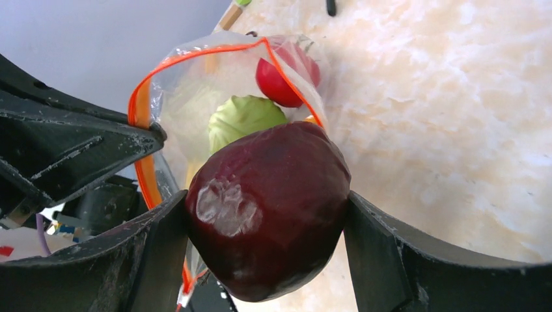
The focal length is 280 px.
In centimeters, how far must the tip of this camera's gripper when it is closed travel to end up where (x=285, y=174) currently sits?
4.0

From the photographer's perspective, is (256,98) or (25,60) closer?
(256,98)

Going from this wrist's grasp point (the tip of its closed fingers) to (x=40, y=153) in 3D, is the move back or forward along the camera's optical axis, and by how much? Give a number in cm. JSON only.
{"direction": "forward", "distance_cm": 2.4}

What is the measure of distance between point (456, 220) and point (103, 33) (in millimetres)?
663

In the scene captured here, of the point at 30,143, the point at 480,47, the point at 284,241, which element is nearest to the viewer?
the point at 284,241

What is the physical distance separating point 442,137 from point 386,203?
79 mm

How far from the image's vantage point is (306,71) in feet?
1.046

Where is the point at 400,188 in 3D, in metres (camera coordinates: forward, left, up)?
(0.267, -0.118, -0.029)

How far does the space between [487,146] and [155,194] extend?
27.8 cm

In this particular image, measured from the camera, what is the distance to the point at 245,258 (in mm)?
103

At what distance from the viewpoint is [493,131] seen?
9.18 inches

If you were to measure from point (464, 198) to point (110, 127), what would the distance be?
0.892 feet

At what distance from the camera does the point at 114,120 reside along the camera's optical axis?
181 mm

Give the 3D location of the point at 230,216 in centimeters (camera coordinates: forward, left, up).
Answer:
(10.6, 1.7, -2.2)

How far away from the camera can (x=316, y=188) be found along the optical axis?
113 millimetres

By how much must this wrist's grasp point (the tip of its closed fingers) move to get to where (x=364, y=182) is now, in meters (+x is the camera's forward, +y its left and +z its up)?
(0.141, -0.095, -0.005)

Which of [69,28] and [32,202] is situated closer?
[32,202]

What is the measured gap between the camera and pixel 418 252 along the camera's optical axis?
2.76 inches

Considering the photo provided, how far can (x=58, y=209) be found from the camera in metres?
0.376

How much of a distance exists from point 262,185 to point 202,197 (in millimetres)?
25

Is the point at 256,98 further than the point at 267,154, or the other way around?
the point at 256,98

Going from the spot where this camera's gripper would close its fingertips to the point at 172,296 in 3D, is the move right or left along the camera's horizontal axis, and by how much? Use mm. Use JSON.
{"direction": "left", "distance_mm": 36}

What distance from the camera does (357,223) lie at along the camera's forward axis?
0.383ft

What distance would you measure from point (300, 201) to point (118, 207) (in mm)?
374

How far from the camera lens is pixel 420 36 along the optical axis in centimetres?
29.9

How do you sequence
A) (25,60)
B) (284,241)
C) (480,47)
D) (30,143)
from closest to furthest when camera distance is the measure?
(284,241), (30,143), (480,47), (25,60)

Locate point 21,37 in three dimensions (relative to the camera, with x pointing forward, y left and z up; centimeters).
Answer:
(49.8, 45.5, 21.6)
